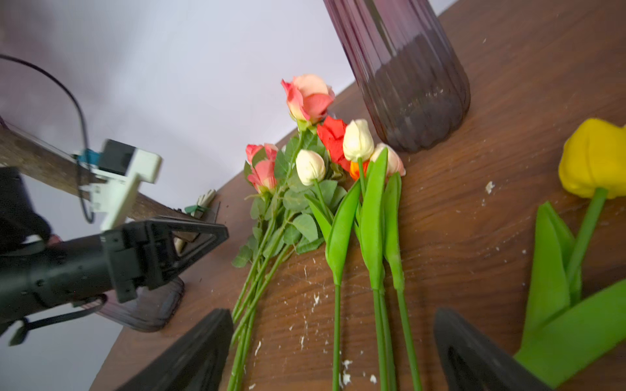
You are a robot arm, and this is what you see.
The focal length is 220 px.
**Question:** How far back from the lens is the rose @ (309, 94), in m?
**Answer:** That's 0.309 m.

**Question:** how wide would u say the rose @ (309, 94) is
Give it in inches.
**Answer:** The rose @ (309, 94): about 2.7 in.

